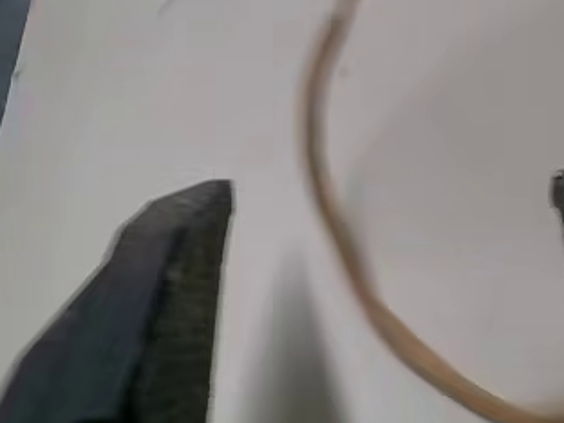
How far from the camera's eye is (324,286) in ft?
0.428

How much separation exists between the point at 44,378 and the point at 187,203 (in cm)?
3.5

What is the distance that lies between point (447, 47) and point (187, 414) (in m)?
0.103

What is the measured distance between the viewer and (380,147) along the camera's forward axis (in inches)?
5.60

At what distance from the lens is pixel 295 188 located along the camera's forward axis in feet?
0.469

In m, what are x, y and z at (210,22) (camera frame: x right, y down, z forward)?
(-0.018, -0.048, 0.177)

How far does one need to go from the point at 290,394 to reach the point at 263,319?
1.5cm

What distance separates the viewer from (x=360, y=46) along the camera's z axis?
157mm

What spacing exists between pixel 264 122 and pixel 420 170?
0.120 ft

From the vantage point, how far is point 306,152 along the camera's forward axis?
0.481ft

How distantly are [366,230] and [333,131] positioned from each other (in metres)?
0.025

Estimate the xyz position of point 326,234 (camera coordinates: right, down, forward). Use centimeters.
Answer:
(0.9, 0.4, 13.6)

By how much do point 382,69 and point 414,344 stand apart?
62mm

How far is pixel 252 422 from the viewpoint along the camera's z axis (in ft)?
0.399

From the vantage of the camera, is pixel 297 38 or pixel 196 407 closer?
pixel 196 407

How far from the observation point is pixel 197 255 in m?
0.087

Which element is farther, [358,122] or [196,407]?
[358,122]

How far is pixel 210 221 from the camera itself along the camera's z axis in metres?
0.096

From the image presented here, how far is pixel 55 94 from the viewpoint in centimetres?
18.0

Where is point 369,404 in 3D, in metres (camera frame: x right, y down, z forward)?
(0.014, 0.031, 0.118)
